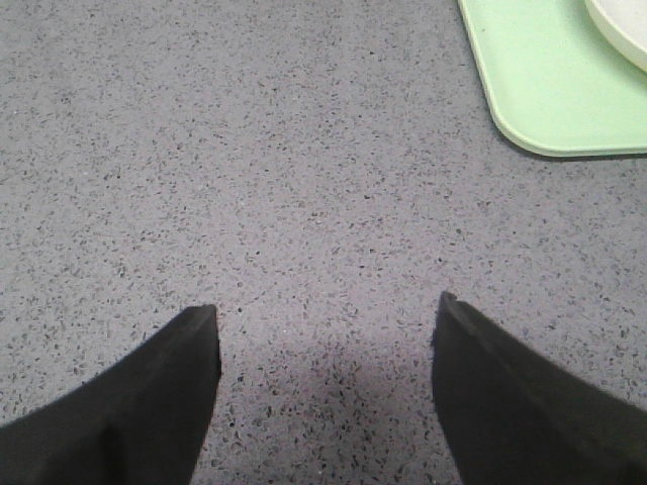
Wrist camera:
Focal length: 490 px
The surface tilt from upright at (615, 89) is 89 degrees.
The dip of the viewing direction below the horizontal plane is 61 degrees.
